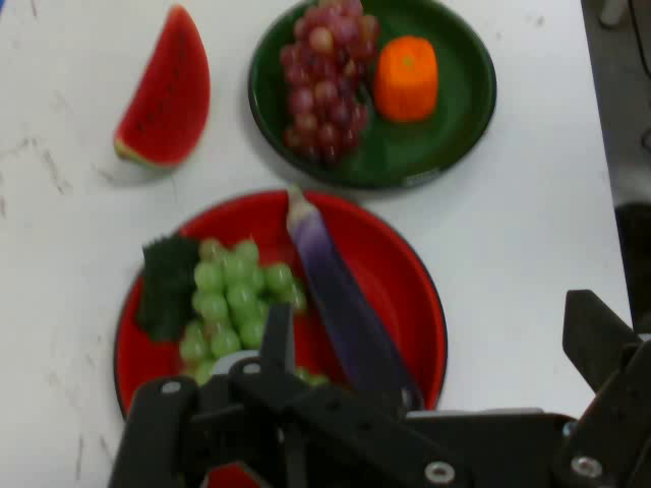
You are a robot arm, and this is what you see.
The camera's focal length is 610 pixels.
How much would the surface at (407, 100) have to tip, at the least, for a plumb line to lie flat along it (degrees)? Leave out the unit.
10
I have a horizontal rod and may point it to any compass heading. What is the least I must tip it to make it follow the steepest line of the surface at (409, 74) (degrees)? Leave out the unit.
13
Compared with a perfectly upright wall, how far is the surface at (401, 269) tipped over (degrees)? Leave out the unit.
28
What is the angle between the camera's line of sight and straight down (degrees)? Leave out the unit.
24
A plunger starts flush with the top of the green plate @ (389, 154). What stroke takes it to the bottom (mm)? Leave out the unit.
31
